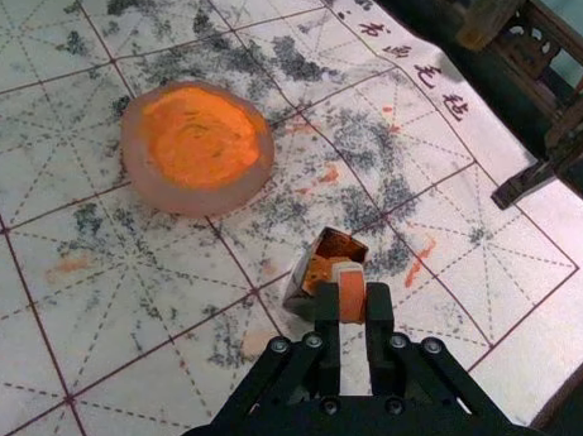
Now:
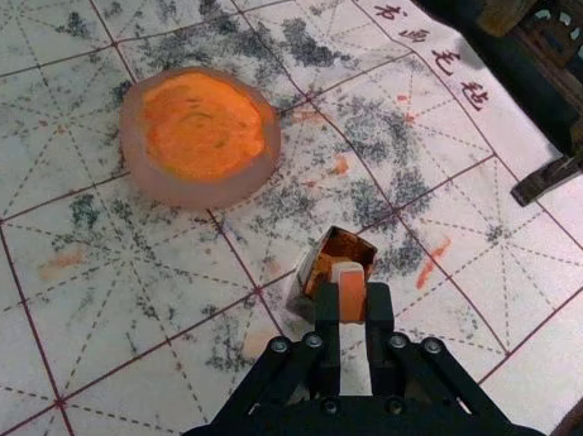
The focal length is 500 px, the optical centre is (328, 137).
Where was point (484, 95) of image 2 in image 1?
[465, 106]
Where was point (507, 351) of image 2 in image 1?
[491, 344]
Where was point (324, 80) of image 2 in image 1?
[313, 93]
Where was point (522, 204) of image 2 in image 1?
[502, 207]
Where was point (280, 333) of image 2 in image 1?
[277, 331]
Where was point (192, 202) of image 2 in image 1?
[191, 209]
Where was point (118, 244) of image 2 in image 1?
[121, 250]
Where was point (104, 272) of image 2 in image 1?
[109, 276]
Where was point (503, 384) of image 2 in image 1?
[489, 375]
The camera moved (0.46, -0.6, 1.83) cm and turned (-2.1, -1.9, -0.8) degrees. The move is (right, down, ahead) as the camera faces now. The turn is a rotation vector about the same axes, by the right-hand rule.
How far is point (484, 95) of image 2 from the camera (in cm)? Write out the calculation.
Same point in image 1: (465, 106)
Lens distortion: small
Without the rotation = (465, 106) rotated by (2.1, 1.9, 0.8) degrees = (484, 89)
Shift in y = 89 − 95 = -6 px, too small to triangulate
Depth by eye ≈ 38.0 cm
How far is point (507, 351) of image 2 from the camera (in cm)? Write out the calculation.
Same point in image 1: (491, 344)
Lens distortion: small
Without the rotation = (491, 344) rotated by (2.1, 1.9, 0.8) degrees = (504, 327)
Shift in y = 327 − 351 = -24 px
Pixels from centre = 327 − 137 = 190 px
Depth = (focal length × move down − pixels from centre × move ahead) / shift = (500 × (-0.6) − 190 × 1.83) / (-24) = (-300 − 347.7) / (-24) = -647.7 / (-24) = 27.0 cm
